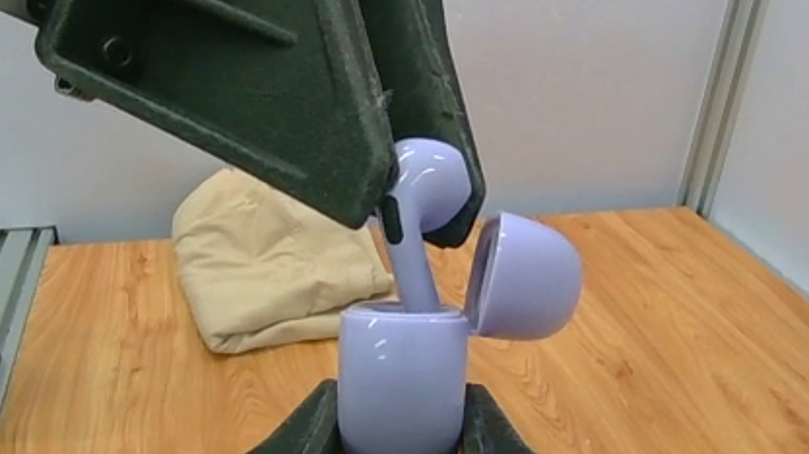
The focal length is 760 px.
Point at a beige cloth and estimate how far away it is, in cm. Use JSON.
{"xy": [272, 272], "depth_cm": 66.0}
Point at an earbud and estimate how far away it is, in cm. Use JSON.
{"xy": [431, 191], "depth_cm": 12.4}
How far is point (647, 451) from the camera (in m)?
0.535
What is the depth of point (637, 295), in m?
0.723
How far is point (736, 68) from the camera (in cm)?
84.4
